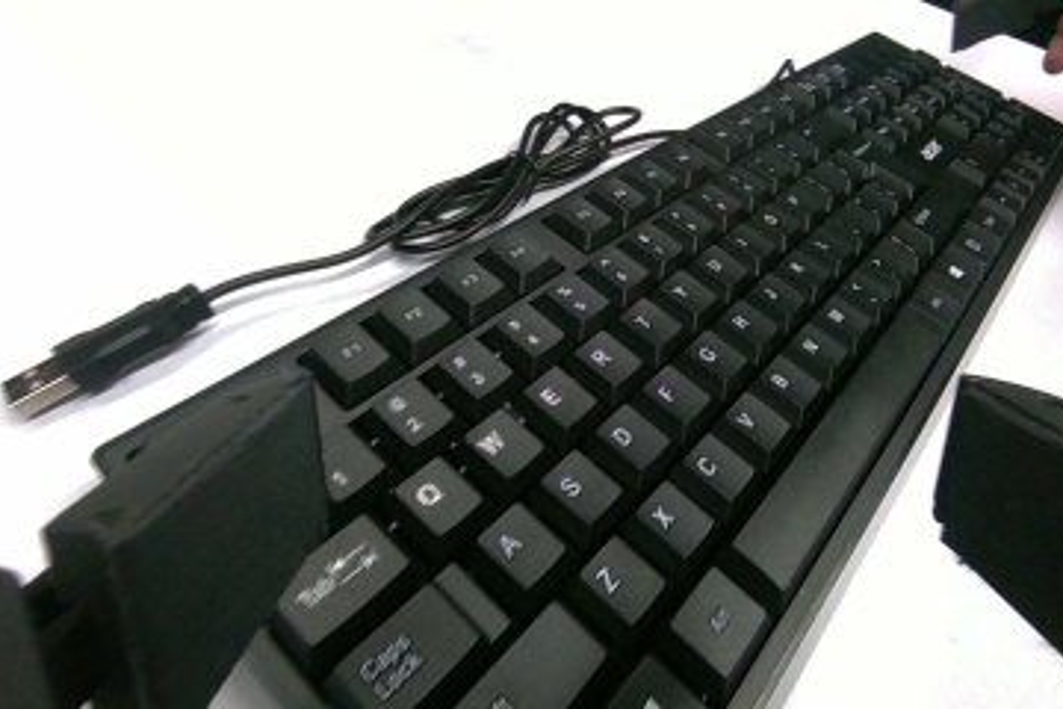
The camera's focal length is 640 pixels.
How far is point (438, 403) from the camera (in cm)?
14.5
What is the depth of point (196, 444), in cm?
6.6
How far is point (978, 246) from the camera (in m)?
0.240
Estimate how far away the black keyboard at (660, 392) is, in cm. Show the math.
True size ≈ 13.7 cm
Opposite edges: (558, 203), (799, 647)
Size in pixels = √((799 − 558)² + (647 − 203)²) = 505 px
Distance from the camera = focal length × true size ÷ size in pixels = 640 × 13.7 ÷ 505 = 17.4 cm
